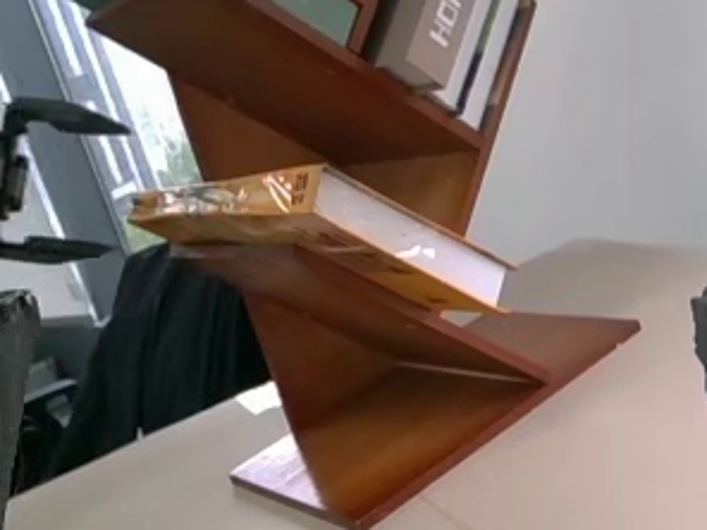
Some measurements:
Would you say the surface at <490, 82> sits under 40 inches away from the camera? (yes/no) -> Yes
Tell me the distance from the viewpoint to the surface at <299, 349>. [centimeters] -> 71.9 centimeters
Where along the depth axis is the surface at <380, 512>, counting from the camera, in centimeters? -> 56.4 centimeters
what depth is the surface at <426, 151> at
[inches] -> 25.9 inches
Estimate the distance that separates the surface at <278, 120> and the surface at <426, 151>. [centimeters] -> 11.2 centimeters
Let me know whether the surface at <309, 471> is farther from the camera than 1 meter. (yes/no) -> No
